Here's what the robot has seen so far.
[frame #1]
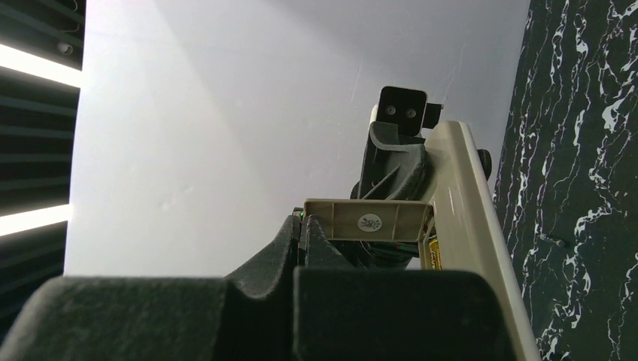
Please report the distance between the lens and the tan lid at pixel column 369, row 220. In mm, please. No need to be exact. 157 millimetres
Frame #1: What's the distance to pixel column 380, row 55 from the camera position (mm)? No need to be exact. 695 millimetres
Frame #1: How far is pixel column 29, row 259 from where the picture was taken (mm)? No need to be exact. 2150 millimetres
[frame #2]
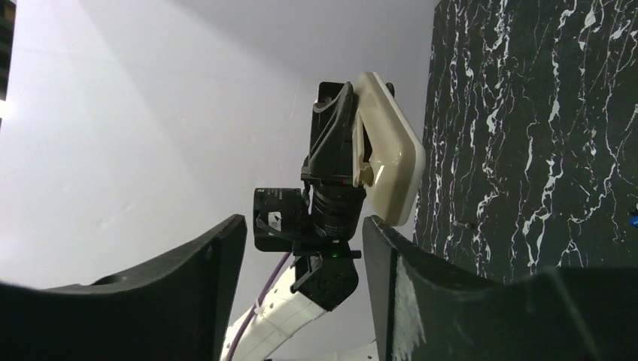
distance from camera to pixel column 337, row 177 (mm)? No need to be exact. 278 millimetres
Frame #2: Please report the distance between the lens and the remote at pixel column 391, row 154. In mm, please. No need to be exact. 155 millimetres
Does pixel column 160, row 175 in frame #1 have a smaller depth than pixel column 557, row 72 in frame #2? No
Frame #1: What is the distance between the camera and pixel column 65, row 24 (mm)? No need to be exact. 2099 millimetres
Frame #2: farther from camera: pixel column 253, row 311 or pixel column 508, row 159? Pixel column 508, row 159
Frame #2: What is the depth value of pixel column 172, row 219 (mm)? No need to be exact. 742 millimetres
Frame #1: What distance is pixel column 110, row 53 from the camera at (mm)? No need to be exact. 716 millimetres
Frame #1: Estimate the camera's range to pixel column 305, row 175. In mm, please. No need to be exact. 726 millimetres
